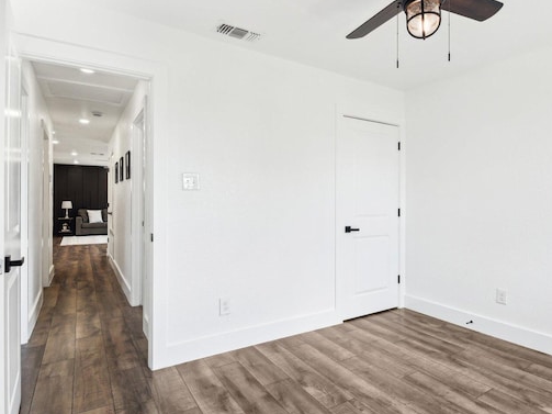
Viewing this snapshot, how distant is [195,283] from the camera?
2.80 meters

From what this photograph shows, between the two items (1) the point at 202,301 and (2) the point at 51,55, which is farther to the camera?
(1) the point at 202,301

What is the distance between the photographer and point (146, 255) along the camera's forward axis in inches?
118

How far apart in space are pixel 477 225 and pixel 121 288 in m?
4.44

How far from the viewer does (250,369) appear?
259 centimetres

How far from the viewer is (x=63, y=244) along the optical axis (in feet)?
31.7

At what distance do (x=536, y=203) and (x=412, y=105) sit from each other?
168cm

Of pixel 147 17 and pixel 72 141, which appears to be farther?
pixel 72 141

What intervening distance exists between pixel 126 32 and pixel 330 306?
2.86m

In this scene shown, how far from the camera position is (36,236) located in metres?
3.89

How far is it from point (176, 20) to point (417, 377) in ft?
9.93

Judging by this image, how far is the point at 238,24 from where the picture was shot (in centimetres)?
259

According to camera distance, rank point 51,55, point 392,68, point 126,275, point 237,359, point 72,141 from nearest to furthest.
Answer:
point 51,55, point 237,359, point 392,68, point 126,275, point 72,141

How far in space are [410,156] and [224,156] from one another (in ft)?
7.26

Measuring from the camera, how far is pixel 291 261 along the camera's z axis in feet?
10.6

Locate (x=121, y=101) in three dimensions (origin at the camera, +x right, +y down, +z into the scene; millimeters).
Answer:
(-1861, -1277, 4433)

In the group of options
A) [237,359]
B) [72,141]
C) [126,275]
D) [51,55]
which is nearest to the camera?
[51,55]

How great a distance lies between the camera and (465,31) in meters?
2.55

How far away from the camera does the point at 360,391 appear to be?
225cm

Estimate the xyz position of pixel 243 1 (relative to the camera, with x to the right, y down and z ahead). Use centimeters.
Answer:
(-21, -132, 229)

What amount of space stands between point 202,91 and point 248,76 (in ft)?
1.46

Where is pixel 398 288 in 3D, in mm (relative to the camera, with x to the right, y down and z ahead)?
(1414, 930, 3974)
